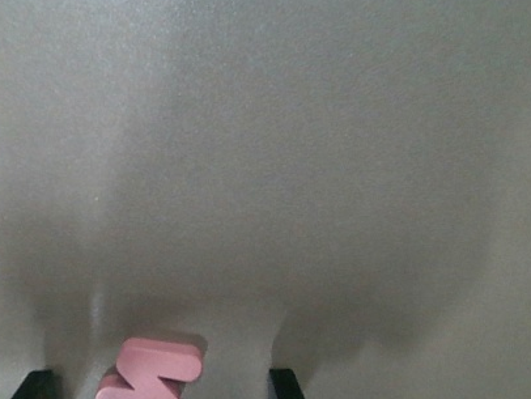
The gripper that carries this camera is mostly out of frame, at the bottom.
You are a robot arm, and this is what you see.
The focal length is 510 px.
How far off is the small red letter at [151, 390] from the hand's fingertips?
1.2 cm

